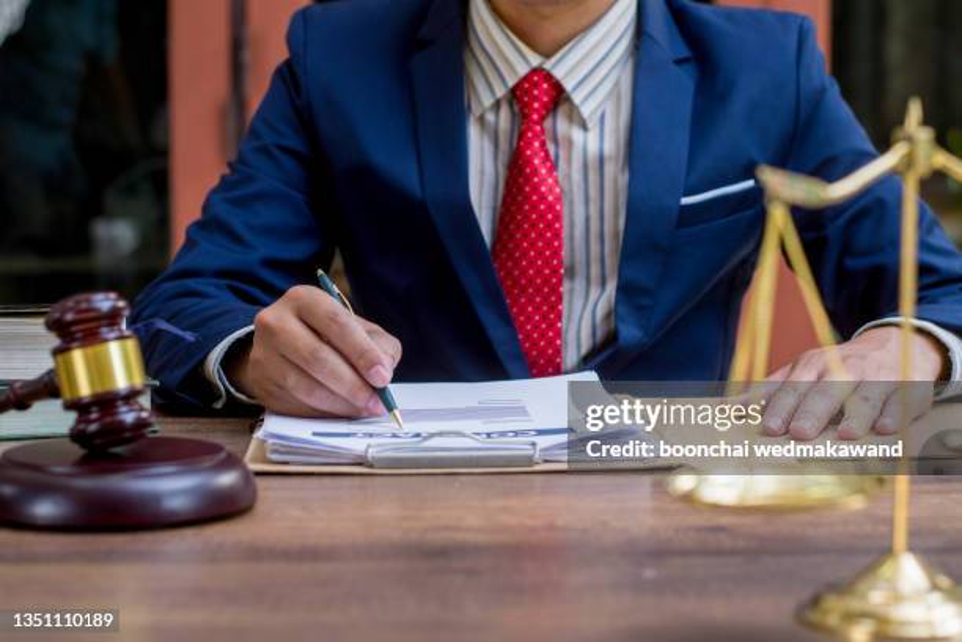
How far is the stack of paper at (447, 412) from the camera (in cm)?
145.3
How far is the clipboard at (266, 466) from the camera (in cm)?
138.7
